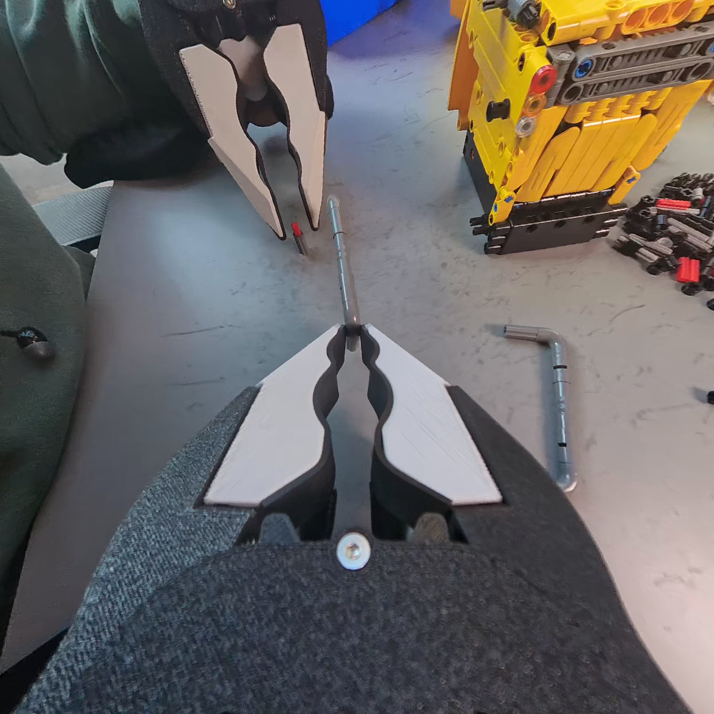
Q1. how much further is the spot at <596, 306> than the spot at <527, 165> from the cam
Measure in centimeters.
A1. About 2.5 centimeters.

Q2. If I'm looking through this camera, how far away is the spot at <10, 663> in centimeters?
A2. The camera is 13.8 centimeters from the spot at <10, 663>.

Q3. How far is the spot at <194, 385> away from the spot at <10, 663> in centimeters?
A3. It comes to 14.4 centimeters.

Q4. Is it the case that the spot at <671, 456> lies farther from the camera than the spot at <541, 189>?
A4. no

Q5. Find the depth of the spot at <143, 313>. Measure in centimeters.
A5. The spot at <143, 313> sits about 21.2 centimeters away.

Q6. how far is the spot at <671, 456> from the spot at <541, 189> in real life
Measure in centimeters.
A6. Around 14.7 centimeters, point to point.

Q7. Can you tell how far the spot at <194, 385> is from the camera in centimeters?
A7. 18.4 centimeters or so.

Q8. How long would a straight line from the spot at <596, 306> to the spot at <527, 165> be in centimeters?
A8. Best guess: 8.9 centimeters.

